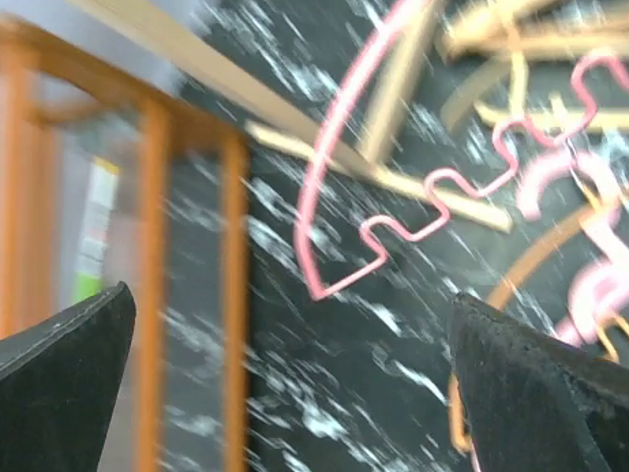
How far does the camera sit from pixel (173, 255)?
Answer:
0.612m.
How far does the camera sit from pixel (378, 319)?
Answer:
0.521m.
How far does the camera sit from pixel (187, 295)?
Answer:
0.601m.
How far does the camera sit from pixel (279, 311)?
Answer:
0.561m.
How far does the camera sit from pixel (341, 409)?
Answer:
0.527m.
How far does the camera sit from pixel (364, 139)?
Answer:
0.504m.
